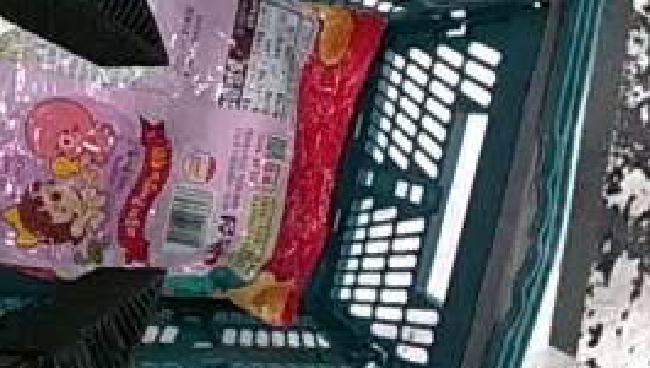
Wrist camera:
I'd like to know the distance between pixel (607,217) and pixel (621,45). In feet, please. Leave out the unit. 1.6
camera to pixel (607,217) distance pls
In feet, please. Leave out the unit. 5.1
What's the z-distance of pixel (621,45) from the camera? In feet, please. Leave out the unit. 4.8
